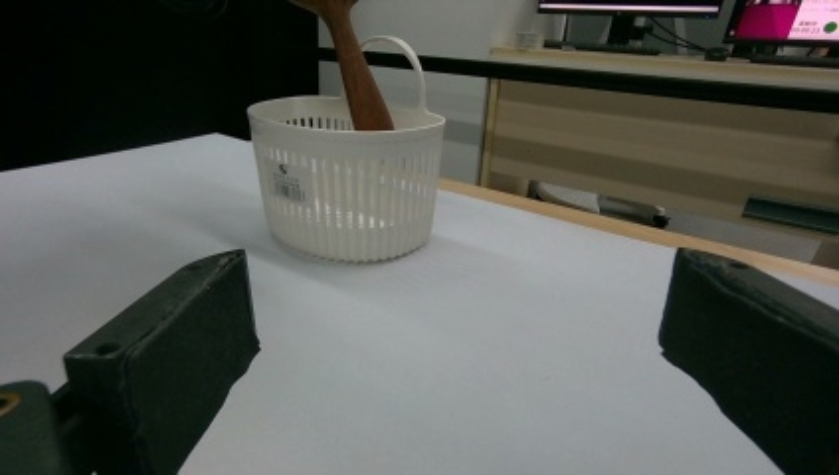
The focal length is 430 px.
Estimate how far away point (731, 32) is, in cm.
135.0
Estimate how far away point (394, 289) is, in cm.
29.3
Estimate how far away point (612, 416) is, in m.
0.203
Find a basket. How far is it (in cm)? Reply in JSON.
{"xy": [347, 181], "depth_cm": 29.0}
